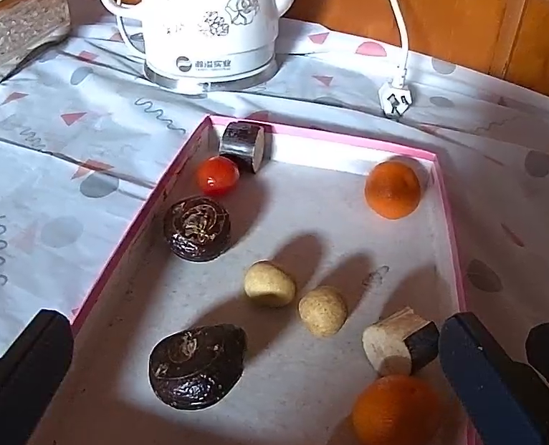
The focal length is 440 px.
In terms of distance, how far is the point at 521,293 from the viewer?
0.265 m

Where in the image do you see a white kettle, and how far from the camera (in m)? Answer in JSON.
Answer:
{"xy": [212, 6], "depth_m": 0.376}

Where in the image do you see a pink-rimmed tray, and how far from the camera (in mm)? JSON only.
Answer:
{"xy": [447, 257], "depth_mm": 255}

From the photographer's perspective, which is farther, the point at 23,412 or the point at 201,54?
the point at 201,54

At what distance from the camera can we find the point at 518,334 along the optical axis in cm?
23.9

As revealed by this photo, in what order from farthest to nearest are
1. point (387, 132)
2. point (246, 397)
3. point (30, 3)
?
1. point (30, 3)
2. point (387, 132)
3. point (246, 397)

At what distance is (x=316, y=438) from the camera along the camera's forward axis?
0.614 ft

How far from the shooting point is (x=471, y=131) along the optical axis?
0.421 m

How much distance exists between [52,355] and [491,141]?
16.28 inches

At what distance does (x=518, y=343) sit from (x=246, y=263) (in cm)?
17.7

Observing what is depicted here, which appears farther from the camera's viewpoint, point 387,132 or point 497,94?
point 497,94

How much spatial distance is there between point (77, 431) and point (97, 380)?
0.096 ft

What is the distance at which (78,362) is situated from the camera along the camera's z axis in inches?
7.64

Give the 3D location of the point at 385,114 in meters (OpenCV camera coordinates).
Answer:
(0.115, -0.110, 0.432)

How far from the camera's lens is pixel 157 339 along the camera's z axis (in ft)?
0.720

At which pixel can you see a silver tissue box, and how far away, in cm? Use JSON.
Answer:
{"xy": [1, 26], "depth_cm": 40.9}

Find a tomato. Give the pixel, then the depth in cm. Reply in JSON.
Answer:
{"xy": [218, 175], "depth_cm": 29.8}

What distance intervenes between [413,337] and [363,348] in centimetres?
3.7

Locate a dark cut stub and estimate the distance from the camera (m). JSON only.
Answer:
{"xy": [244, 146], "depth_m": 0.311}

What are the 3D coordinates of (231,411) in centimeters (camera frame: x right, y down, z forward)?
(-1.9, 9.0, 19.5)

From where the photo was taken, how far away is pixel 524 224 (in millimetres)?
322

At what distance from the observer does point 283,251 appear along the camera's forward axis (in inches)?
10.82
